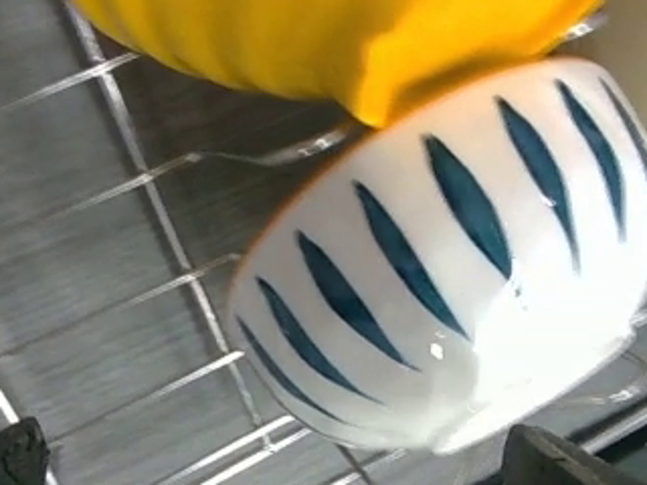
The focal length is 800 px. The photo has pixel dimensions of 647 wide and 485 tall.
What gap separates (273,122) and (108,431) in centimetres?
11.4

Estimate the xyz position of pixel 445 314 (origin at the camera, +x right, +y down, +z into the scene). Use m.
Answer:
(0.023, 0.014, 0.149)

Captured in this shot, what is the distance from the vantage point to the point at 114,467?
10.25 inches

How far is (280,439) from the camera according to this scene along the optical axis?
28.4cm

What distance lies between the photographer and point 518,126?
15.2cm

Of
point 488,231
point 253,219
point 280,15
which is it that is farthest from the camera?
point 253,219

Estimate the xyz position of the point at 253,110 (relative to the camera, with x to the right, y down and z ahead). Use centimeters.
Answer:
(-2.1, -3.9, 24.2)

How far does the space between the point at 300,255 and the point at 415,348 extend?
0.029 metres

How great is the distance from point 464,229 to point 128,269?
0.418 ft

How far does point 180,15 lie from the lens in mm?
134

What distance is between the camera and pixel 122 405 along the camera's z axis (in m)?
0.252

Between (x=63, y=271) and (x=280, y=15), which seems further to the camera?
(x=63, y=271)

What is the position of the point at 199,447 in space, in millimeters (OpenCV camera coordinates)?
(-44, 72, 272)

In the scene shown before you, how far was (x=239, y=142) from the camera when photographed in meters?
0.244

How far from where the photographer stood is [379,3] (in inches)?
4.81

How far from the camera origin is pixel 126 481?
26.4cm

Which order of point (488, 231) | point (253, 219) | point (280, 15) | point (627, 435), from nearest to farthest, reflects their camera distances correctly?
point (280, 15), point (488, 231), point (253, 219), point (627, 435)

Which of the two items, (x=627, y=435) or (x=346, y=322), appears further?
(x=627, y=435)

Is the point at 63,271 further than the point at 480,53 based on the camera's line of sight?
Yes

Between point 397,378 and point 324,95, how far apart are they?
0.056 metres

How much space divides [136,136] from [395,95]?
10.6cm

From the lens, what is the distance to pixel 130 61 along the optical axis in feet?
0.734

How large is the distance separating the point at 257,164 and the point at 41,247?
6.9 cm
